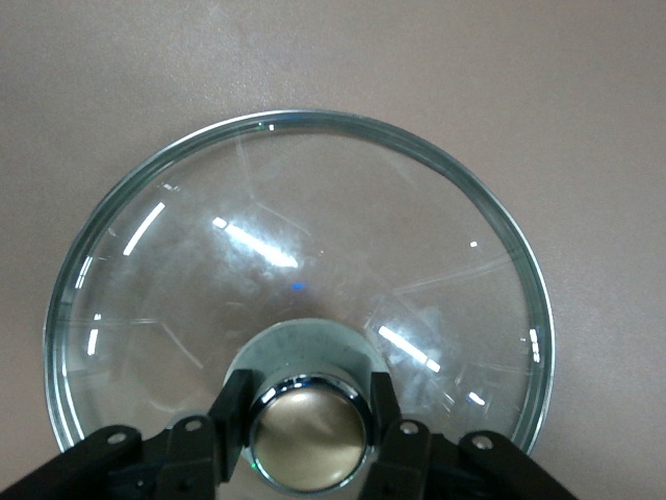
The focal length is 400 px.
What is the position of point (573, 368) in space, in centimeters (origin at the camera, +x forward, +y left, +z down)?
(20.9, -12.4, 5.9)

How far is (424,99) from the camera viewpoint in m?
0.193

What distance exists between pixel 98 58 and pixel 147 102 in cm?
3.0

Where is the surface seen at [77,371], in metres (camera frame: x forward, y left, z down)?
(0.197, 0.127, 0.057)

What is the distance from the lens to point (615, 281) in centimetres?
20.4

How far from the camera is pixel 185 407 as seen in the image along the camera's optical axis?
0.672ft

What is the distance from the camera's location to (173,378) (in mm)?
203

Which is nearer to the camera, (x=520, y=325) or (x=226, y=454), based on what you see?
(x=226, y=454)

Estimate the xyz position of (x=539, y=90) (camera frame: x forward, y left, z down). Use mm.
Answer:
(194, -98, -79)

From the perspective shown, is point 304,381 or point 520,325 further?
point 520,325

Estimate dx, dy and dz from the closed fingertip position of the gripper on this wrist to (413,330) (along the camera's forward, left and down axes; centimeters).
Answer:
(3.7, -4.9, -2.4)

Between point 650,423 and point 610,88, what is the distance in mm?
175

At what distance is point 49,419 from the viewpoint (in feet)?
0.674

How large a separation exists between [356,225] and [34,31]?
0.174m

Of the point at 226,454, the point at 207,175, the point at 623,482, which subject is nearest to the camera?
the point at 226,454

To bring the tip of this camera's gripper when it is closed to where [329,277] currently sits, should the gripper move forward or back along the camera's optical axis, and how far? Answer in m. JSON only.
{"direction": "forward", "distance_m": 0.033}

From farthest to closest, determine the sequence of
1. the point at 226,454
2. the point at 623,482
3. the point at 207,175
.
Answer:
the point at 623,482 > the point at 207,175 > the point at 226,454

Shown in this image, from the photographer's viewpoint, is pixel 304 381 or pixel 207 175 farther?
pixel 207 175

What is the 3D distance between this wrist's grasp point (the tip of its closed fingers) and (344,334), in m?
0.032

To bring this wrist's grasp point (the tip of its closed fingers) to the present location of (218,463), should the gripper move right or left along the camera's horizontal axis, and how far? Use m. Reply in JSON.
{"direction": "left", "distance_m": 0.021}

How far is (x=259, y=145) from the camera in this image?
0.623ft

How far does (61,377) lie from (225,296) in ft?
0.288

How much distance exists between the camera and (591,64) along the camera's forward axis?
193 millimetres

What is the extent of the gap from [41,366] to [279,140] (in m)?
0.166

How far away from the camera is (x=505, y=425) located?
0.207 meters

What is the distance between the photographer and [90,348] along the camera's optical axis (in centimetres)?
19.7

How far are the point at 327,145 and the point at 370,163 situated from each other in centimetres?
2.2
